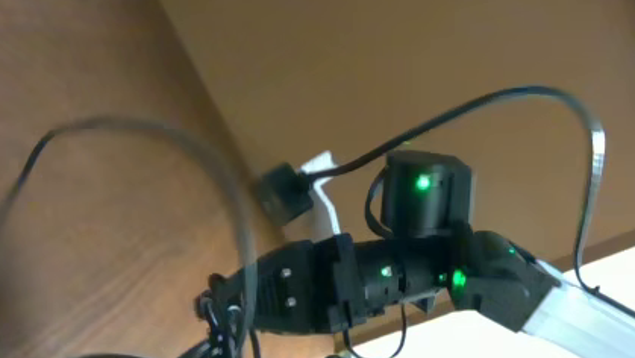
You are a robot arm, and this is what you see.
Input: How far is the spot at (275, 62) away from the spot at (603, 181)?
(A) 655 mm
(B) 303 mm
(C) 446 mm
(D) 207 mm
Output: A
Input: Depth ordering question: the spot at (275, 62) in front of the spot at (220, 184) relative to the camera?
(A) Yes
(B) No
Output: B
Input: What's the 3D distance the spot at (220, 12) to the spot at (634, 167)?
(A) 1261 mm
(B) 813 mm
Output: B
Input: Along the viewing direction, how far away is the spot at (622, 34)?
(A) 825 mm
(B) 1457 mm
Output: A
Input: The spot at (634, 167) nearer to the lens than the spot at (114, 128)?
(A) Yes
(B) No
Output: B
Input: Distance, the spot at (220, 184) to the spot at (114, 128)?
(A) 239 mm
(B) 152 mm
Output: A
